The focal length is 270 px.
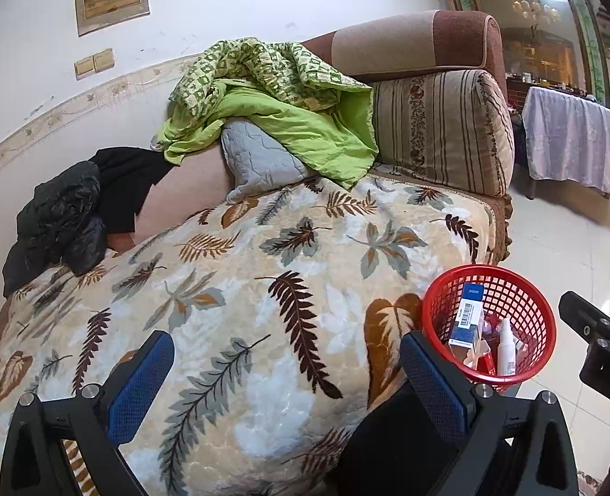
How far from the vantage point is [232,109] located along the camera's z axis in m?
0.81

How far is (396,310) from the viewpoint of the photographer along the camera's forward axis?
35.2 centimetres

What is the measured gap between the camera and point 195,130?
32.55 inches

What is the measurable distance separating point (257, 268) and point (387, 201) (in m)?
0.34

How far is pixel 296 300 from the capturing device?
388 mm

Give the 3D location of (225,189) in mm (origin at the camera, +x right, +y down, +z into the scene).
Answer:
(-271, -202, 875)

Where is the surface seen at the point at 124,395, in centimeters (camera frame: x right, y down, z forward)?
(-5.7, 4.7, 6.2)

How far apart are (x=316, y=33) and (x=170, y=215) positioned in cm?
133.3

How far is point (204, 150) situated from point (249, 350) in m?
0.76

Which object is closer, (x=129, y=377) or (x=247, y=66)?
(x=129, y=377)

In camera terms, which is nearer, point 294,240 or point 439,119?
point 294,240

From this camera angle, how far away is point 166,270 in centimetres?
52.8

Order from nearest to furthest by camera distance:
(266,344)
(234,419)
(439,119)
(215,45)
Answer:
1. (234,419)
2. (266,344)
3. (439,119)
4. (215,45)

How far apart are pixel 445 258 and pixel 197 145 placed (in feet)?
2.67

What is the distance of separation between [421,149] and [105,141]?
1135mm

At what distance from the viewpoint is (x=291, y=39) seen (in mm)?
1126

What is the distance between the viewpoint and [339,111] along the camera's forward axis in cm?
88.2

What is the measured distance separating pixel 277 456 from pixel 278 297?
9.11 inches

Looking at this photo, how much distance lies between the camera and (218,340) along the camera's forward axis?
0.34 metres

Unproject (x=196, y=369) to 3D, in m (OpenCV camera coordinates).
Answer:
(-0.138, 0.156, 0.300)

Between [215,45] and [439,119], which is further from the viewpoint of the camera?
[215,45]

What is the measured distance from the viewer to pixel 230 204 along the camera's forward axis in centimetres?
80.2

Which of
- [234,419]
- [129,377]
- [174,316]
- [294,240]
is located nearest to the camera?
[129,377]
